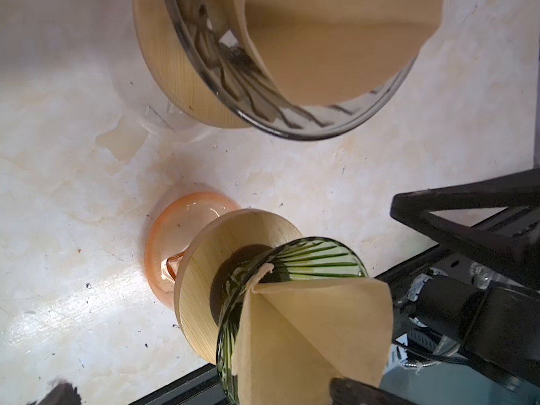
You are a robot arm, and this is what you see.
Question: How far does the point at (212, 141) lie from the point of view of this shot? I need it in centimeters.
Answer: 29.6

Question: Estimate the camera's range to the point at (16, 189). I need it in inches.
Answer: 8.5

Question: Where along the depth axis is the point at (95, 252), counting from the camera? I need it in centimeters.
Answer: 25.3

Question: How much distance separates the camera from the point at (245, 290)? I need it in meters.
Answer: 0.152

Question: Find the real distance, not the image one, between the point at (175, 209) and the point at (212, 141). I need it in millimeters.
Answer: 66

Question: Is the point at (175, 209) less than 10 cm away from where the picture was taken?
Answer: No.

